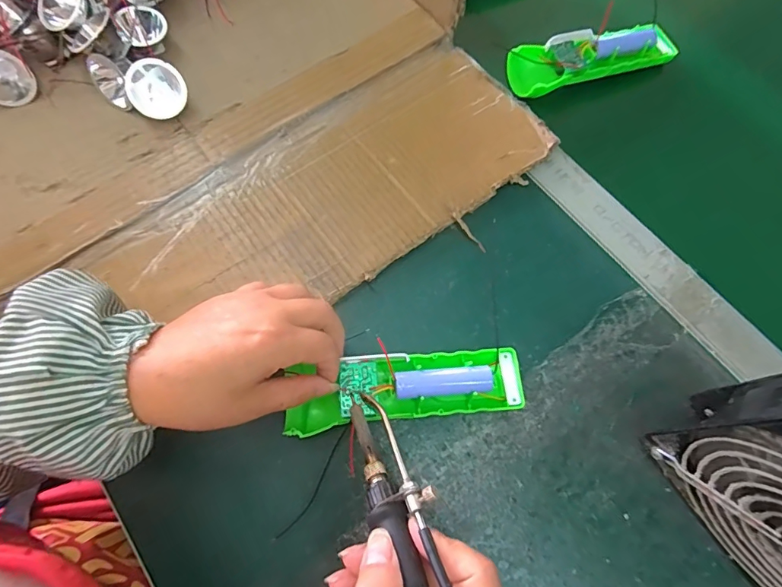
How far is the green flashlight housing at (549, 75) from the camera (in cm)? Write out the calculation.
Opposite edges: (506, 74), (677, 47)
Actual size ≈ 16.0 cm
Size in the image = √((677 − 506)² + (74 − 47)²) = 173 px
Focal length ≈ 450 px
Distance = focal length × actual size ÷ size in the image = 450 × 16.0 ÷ 173 = 41.6 cm
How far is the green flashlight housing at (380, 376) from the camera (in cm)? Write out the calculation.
Opposite edges: (286, 411), (521, 381)
Actual size ≈ 16.1 cm
Size in the image = √((521 − 286)² + (411 − 381)²) = 237 px
Distance = focal length × actual size ÷ size in the image = 450 × 16.1 ÷ 237 = 30.6 cm
